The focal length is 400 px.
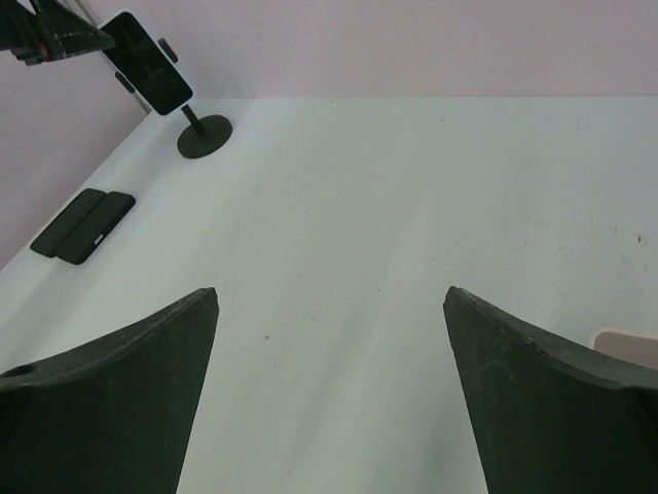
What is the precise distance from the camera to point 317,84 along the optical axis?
717 millimetres

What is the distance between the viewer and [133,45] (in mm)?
585

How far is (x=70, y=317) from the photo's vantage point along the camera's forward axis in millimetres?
587

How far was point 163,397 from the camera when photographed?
10.4cm

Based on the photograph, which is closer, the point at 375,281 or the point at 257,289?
the point at 375,281

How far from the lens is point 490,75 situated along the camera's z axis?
0.577 meters

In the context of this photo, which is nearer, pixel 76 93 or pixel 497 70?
pixel 497 70

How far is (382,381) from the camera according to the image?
398mm

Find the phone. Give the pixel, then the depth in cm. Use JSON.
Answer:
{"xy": [152, 63], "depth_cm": 60.7}

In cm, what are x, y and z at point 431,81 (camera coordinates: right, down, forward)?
(15.2, -26.1, 62.2)

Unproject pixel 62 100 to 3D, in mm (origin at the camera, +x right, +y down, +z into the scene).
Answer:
(-547, -301, 801)

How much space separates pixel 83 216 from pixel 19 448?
2.554 feet

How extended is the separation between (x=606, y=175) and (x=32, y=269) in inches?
34.56

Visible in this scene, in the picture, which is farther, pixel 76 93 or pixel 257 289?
pixel 76 93

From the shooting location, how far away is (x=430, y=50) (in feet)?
1.914

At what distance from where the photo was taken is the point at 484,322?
0.111m

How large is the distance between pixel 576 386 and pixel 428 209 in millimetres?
455

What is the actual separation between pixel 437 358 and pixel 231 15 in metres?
0.635
